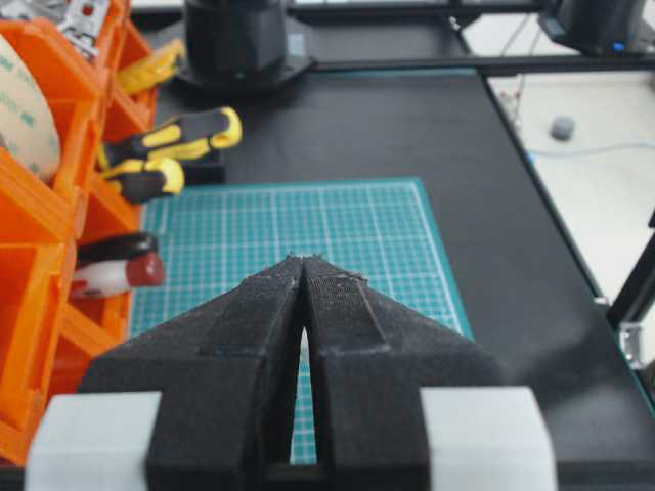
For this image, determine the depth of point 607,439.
0.485 meters.

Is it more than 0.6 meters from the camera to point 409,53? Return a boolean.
True

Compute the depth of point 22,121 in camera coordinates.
0.263 meters.

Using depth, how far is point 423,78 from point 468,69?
0.066 meters.

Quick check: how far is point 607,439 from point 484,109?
0.437 meters.

